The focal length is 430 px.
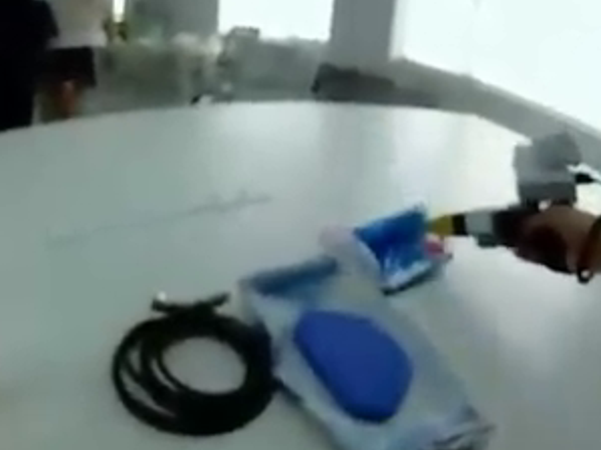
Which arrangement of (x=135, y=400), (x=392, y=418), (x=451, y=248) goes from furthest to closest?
(x=451, y=248) → (x=392, y=418) → (x=135, y=400)

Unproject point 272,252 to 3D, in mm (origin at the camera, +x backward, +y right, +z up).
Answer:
(-438, -29, -28)

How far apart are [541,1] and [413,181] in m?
2.000

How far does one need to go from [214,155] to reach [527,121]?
2018 mm

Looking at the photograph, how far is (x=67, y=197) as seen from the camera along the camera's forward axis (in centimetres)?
50.1

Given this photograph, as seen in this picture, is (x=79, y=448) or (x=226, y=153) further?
(x=226, y=153)

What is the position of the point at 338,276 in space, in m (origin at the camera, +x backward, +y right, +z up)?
(-0.378, 0.034, -0.045)

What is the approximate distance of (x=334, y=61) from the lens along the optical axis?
2.926 metres

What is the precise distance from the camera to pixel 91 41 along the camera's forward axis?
2.375 metres

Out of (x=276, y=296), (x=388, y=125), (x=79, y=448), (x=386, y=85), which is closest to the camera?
(x=79, y=448)

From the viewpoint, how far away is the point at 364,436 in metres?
0.238

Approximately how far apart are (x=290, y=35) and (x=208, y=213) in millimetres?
3381

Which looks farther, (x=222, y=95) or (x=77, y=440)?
(x=222, y=95)

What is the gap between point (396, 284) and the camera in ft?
1.334

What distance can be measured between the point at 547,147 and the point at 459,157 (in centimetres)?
67.0

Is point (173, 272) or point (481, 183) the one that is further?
point (481, 183)

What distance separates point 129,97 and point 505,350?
1870mm

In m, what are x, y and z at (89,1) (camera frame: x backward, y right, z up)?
(-2.258, -1.269, 1.529)

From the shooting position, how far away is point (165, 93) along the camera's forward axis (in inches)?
72.35

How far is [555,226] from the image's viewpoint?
1.163 feet

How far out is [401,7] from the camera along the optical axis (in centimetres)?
257.9

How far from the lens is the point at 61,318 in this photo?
29.7 centimetres

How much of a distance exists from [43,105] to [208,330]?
9.234ft
